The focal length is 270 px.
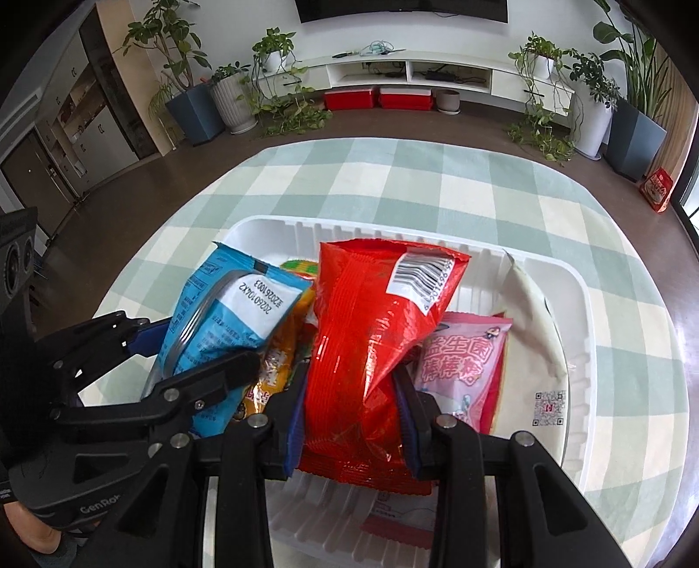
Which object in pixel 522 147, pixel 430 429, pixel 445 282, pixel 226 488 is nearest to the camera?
pixel 226 488

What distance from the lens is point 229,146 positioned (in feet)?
5.009

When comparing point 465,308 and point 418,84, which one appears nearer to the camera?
point 465,308

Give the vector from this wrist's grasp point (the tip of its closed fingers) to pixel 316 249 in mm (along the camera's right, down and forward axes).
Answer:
(-27, -76, 66)

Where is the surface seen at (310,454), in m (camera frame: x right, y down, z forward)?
(-0.017, 0.062, 0.096)

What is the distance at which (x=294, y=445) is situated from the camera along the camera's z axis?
7.4cm

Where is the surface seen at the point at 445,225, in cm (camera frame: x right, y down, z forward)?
(7.8, -6.3, 20.4)

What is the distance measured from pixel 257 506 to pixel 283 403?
0.138ft

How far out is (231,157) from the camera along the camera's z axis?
1.407 metres

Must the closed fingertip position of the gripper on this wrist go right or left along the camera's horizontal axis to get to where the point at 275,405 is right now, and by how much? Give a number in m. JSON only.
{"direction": "left", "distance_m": 0.027}

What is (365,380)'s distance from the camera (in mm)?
88

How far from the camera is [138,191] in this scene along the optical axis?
5.226 ft

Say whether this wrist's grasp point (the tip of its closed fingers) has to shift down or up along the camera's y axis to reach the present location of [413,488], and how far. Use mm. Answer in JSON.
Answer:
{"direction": "down", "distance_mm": 40}

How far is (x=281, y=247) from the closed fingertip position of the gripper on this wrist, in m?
0.125

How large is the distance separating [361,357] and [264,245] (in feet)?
0.502

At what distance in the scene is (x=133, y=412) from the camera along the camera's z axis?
0.064m

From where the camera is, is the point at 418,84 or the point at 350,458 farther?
the point at 418,84

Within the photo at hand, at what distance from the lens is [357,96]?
135.6 cm

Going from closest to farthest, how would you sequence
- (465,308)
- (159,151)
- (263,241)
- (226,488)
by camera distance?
1. (226,488)
2. (465,308)
3. (263,241)
4. (159,151)

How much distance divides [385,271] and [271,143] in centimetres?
169.3

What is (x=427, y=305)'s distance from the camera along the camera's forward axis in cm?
10.2

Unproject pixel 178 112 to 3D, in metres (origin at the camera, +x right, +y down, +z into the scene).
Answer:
(-1.368, -1.503, 1.370)

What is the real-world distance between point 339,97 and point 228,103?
783 millimetres

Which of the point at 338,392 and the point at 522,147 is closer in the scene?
the point at 338,392

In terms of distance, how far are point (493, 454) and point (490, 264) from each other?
5.04 inches

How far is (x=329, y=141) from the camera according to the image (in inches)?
11.43

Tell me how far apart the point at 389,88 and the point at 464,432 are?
1.846 metres
